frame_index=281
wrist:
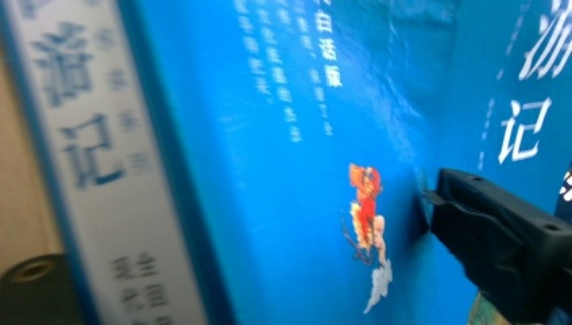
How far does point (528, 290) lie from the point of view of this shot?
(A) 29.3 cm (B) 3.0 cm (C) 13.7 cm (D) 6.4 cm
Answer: D
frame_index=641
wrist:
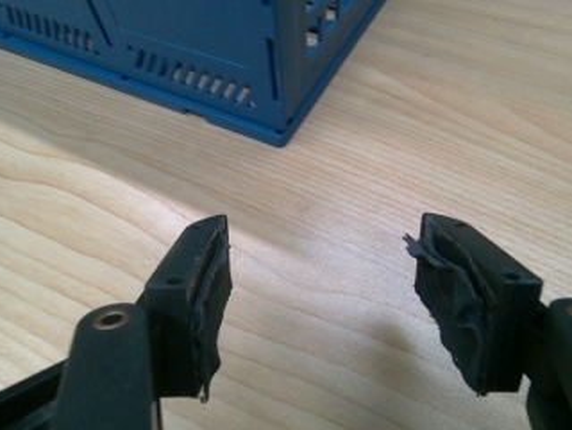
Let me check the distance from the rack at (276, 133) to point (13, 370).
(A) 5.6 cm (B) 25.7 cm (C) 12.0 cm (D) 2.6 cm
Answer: C
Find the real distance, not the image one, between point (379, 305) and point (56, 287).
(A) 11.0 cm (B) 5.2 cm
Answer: A
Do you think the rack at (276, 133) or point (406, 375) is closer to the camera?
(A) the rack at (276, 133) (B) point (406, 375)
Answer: B
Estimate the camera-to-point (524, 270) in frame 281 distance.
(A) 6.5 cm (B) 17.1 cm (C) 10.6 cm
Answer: A
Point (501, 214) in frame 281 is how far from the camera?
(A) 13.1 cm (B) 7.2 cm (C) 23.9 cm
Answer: B
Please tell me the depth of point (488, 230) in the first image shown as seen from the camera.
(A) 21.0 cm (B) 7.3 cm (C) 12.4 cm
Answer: B
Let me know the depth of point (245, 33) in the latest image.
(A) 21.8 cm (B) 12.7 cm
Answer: B
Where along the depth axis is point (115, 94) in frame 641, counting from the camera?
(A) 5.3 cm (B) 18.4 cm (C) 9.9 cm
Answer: B
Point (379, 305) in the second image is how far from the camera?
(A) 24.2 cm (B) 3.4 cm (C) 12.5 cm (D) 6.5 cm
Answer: C
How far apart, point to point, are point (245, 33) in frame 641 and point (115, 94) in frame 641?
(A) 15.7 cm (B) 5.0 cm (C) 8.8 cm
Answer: C
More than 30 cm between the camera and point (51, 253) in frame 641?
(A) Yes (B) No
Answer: B
